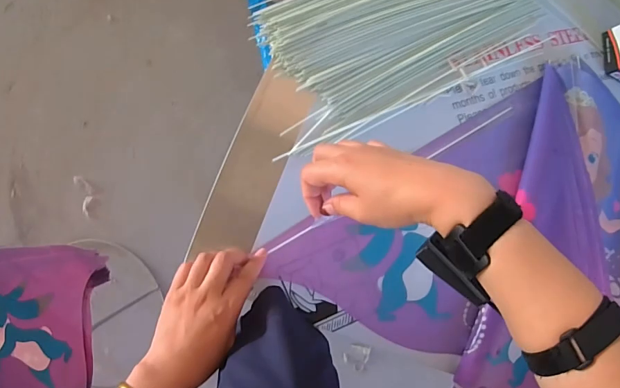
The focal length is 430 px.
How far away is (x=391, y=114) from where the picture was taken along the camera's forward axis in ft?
1.563

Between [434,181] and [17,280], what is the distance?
48.8 centimetres

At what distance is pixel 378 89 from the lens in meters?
0.476

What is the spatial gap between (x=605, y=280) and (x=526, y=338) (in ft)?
1.137

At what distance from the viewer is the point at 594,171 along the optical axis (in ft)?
1.612

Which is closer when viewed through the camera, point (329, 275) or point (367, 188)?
point (367, 188)

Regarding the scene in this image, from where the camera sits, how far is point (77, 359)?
42.8 centimetres

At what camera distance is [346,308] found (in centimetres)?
45.4

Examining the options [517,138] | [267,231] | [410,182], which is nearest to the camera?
[410,182]

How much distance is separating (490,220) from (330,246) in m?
0.214

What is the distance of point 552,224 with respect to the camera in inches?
18.03

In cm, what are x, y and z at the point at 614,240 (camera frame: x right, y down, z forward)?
(44.7, 4.9, 50.9)

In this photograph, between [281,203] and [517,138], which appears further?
[517,138]

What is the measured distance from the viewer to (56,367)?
427 mm

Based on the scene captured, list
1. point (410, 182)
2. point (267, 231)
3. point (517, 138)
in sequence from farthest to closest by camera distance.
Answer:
point (517, 138) → point (267, 231) → point (410, 182)

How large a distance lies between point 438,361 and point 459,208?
27.2 centimetres

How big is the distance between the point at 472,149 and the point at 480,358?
0.823 ft

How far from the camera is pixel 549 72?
49.6 centimetres

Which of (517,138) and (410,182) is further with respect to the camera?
(517,138)

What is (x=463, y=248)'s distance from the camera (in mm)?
280

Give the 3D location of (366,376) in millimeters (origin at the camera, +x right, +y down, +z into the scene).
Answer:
(131, 417, 913)

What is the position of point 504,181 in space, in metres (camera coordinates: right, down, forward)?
(0.238, -0.022, 0.487)

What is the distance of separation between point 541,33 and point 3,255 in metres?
0.788
